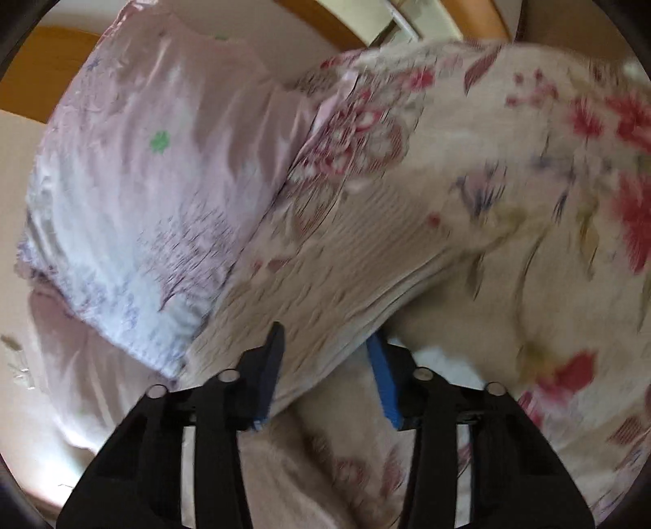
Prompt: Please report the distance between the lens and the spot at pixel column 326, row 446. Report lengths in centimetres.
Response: The depth is 11.7 cm.

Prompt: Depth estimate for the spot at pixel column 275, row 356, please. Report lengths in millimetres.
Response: Somewhere near 95 mm.

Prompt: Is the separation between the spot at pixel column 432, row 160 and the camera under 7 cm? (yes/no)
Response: no

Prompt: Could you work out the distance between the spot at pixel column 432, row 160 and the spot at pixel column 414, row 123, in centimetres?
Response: I'd say 4.0 cm.

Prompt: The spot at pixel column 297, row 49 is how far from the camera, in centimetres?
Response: The camera is 31.8 cm from the spot at pixel column 297, row 49.

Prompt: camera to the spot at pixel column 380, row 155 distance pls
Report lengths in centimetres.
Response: That's 16.5 cm.

